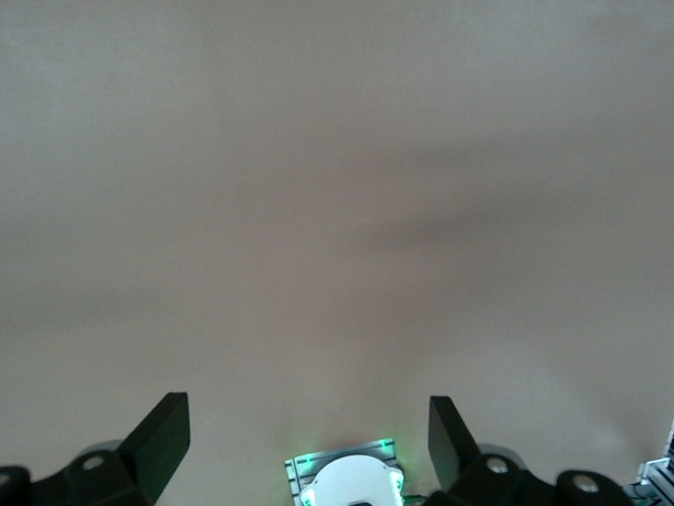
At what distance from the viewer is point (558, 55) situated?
51.6cm

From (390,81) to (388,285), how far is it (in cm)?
27.8

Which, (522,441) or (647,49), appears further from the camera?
(522,441)

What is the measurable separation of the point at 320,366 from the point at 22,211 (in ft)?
1.48

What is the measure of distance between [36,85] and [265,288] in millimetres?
355

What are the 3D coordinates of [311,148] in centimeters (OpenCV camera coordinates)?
(-3.6, -13.5, 51.5)

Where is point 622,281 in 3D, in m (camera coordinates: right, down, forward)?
(0.467, 0.045, 0.665)

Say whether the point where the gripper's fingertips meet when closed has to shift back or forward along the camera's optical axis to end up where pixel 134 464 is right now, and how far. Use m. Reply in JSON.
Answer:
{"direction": "back", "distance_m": 0.052}

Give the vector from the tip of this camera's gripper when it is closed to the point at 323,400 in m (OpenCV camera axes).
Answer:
(-0.015, 0.179, 0.504)

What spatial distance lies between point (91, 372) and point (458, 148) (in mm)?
611

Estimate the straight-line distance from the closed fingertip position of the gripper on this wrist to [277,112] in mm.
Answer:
409

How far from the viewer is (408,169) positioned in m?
0.54

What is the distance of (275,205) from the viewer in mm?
536

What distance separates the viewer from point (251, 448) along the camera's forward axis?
68.7 cm

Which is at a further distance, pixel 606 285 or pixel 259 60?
pixel 606 285

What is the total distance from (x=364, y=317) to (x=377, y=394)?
0.502ft

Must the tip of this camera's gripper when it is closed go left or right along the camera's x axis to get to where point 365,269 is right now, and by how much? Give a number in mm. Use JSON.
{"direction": "right", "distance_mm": 49}

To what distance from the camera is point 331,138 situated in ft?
1.69

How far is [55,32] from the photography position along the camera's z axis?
1.417 ft

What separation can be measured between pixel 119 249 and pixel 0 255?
143 millimetres

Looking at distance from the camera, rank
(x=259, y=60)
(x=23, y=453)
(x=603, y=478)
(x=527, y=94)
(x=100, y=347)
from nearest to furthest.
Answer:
1. (x=603, y=478)
2. (x=259, y=60)
3. (x=527, y=94)
4. (x=100, y=347)
5. (x=23, y=453)

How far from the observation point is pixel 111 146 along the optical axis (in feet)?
1.58

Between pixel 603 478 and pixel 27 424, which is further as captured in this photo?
pixel 27 424

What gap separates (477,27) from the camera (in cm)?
49.1

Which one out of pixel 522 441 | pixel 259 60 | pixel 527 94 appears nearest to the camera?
pixel 259 60

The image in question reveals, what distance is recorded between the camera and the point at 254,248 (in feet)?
1.82

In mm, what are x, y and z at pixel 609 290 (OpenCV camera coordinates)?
(446, 59, 668)
